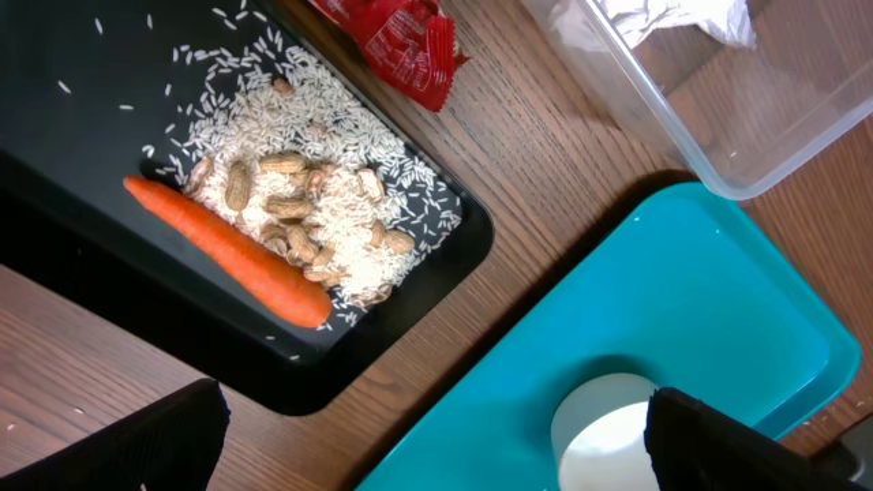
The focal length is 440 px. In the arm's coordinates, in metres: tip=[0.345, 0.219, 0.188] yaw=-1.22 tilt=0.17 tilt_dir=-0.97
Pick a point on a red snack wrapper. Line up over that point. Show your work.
Red snack wrapper: at (401, 29)
Where the gripper would land: (386, 176)
Error right in the image: about 0.009 m
Error up in the image: about 0.079 m
Image right, in the arm's axes = (cos(yaw), sin(yaw)) = (cos(-1.22), sin(-1.22)) = (0.344, -0.939)
Image up, in the arm's axes = (-sin(yaw), cos(yaw)) = (0.939, 0.344)
Move = error right * image right + error up * image up = 0.009 * (0.344, -0.939) + 0.079 * (0.939, 0.344) = (0.077, 0.019) m
Goal = tip + move = (0.345, 0.219) + (0.077, 0.019) = (0.422, 0.238) m
Length of the move = sqrt(0.077^2 + 0.019^2) = 0.079 m
Lined up before moving (within 0.02 m)? 0.079 >= 0.02, so no
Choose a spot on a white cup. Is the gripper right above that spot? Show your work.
White cup: at (598, 423)
Where the gripper would land: (386, 176)
Error right in the image: about 0.150 m
Error up in the image: about -0.187 m
Image right, in the arm's axes = (cos(yaw), sin(yaw)) = (cos(-1.22), sin(-1.22)) = (0.344, -0.939)
Image up, in the arm's axes = (-sin(yaw), cos(yaw)) = (0.939, 0.344)
Move = error right * image right + error up * image up = 0.150 * (0.344, -0.939) + (-0.187) * (0.939, 0.344) = (-0.124, -0.205) m
Goal = tip + move = (0.345, 0.219) + (-0.124, -0.205) = (0.221, 0.014) m
Length of the move = sqrt((-0.124)^2 + (-0.205)^2) = 0.240 m
Lined up (within 0.02 m)? 0.240 >= 0.02, so no
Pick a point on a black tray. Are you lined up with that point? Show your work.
Black tray: at (104, 257)
Where the gripper would land: (386, 176)
Error right in the image: about -0.168 m
Error up in the image: about -0.043 m
Image right, in the arm's axes = (cos(yaw), sin(yaw)) = (cos(-1.22), sin(-1.22)) = (0.344, -0.939)
Image up, in the arm's axes = (-sin(yaw), cos(yaw)) = (0.939, 0.344)
Move = error right * image right + error up * image up = -0.168 * (0.344, -0.939) + (-0.043) * (0.939, 0.344) = (-0.098, 0.143) m
Goal = tip + move = (0.345, 0.219) + (-0.098, 0.143) = (0.247, 0.362) m
Length of the move = sqrt((-0.098)^2 + 0.143^2) = 0.173 m
Lined up (within 0.02 m)? 0.173 >= 0.02, so no
